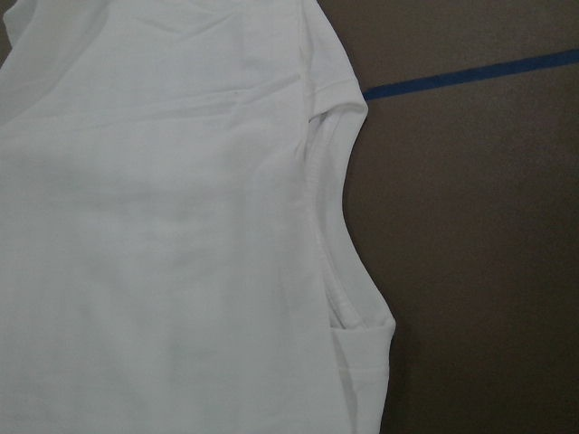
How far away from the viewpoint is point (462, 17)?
289mm

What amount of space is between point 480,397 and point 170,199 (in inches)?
9.08

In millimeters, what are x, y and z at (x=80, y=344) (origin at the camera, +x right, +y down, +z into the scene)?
(-142, 87, 284)

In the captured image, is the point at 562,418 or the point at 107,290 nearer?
the point at 562,418

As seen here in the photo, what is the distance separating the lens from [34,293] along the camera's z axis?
1.023ft

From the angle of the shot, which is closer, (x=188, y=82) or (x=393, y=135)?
(x=393, y=135)

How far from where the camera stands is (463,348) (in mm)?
217

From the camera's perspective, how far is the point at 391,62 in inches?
11.58

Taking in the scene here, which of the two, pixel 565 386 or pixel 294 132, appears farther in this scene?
pixel 294 132

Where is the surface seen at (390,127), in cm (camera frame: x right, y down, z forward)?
(6.6, -5.8, 27.6)

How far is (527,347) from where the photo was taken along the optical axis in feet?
0.685

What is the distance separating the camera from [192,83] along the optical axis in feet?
1.130

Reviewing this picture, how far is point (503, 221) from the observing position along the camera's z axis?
0.765 ft

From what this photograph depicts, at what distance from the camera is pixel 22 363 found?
0.294 meters

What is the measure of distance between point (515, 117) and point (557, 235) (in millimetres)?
77

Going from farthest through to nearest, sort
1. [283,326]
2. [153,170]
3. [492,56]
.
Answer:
[153,170] → [492,56] → [283,326]

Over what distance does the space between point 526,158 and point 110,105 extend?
12.74 inches

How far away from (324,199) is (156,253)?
12.3 centimetres

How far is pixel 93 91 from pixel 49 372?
23.9cm

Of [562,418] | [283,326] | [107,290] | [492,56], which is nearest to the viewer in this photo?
[562,418]

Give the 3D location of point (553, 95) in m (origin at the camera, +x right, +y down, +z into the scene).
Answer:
(0.157, -0.072, 0.250)

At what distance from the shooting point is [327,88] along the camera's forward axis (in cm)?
30.0

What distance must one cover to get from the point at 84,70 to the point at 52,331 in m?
0.242
